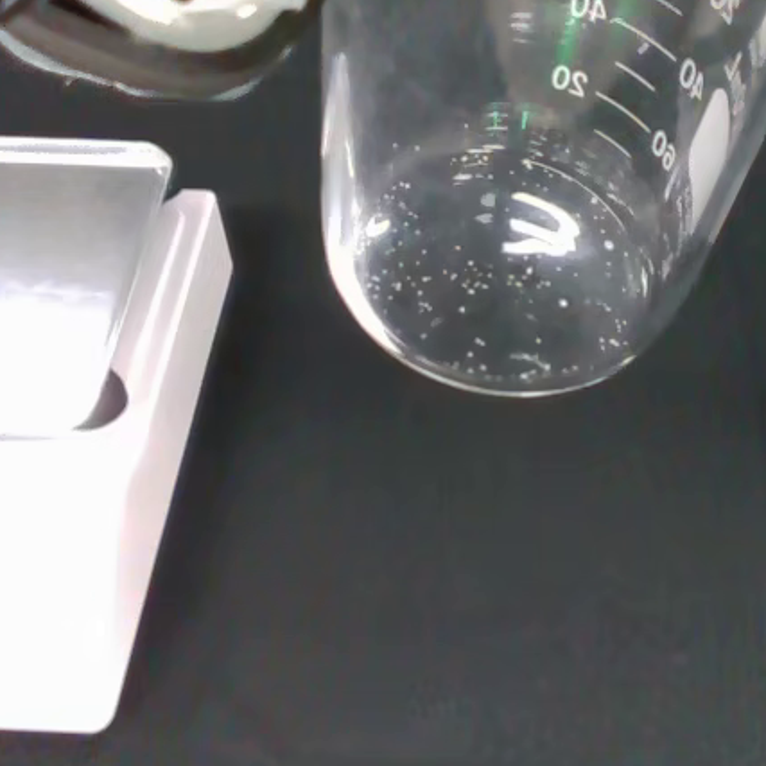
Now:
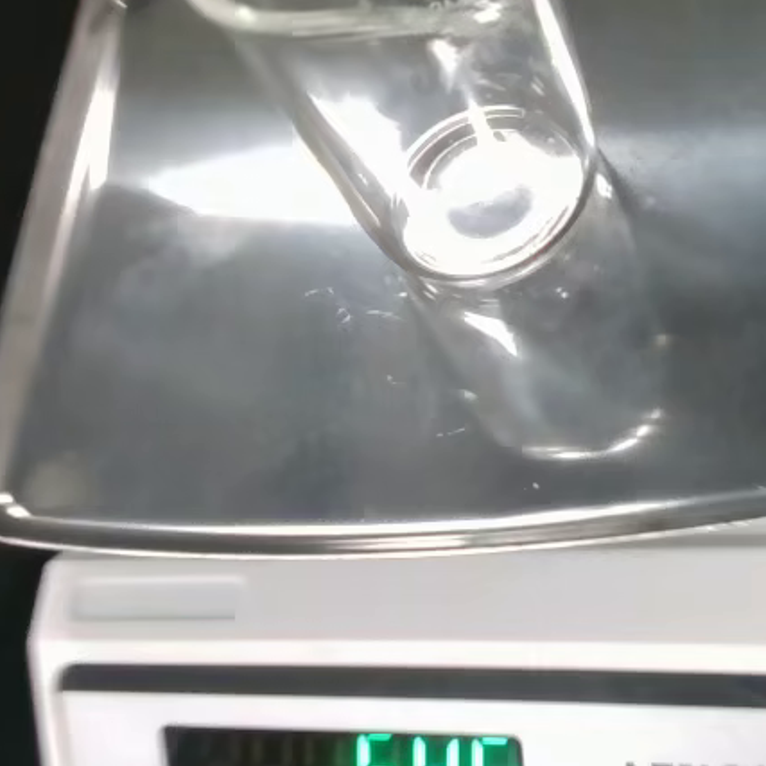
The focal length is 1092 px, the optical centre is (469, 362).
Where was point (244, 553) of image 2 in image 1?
out of view
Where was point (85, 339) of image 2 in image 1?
out of view
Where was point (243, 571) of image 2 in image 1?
out of view
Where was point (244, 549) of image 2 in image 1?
out of view
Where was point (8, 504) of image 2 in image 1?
out of view
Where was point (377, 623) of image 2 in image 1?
out of view
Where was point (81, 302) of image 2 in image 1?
out of view
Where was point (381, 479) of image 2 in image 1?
out of view
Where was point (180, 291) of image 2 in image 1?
out of view
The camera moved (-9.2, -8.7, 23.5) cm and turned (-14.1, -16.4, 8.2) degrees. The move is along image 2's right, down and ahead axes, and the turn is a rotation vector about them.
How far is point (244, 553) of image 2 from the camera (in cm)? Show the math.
Same point in image 1: out of view, so can't triangulate
Depth by eye ≈ 20.9 cm
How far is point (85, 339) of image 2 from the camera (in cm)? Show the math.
Same point in image 1: out of view, so can't triangulate
Depth by eye ≈ 24.2 cm
